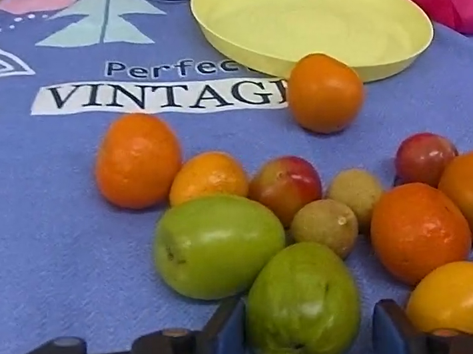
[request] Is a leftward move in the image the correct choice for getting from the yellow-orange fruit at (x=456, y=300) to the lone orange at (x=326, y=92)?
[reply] Yes
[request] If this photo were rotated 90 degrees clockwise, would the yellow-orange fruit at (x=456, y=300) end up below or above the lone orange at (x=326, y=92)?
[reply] Below
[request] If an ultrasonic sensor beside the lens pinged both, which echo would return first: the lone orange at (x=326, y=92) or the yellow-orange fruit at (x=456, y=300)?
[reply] The yellow-orange fruit
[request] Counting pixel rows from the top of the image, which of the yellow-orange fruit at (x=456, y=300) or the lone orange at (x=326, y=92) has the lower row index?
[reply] The lone orange
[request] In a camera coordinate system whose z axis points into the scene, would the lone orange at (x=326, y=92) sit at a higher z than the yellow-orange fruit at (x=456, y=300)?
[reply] Yes
